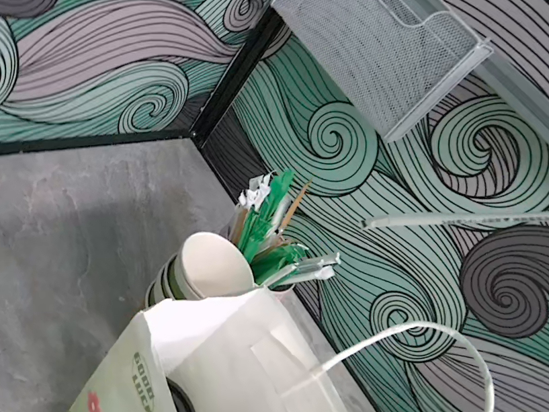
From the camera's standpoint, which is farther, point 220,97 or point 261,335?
point 220,97

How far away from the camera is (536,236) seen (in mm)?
685

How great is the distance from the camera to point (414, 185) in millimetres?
758

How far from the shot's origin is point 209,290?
1.439ft

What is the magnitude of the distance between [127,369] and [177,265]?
0.579 feet

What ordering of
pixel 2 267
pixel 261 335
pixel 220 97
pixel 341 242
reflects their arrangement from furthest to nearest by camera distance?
1. pixel 220 97
2. pixel 341 242
3. pixel 2 267
4. pixel 261 335

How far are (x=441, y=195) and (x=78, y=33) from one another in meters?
0.571

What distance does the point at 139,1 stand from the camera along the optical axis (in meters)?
0.621

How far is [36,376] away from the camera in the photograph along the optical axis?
444 millimetres

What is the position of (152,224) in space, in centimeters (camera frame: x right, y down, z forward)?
(-19.4, 2.9, 68.8)

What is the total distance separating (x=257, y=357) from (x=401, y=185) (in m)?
0.477

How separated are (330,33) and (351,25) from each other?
31mm

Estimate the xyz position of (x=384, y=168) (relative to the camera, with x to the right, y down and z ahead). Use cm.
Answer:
(16.5, -5.5, 77.7)

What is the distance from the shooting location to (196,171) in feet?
2.757

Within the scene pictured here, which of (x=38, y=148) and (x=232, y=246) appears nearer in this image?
(x=232, y=246)

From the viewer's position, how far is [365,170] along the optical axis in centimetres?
79.4

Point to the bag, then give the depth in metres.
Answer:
[236,354], 0.371 metres

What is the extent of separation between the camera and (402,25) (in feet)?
2.075
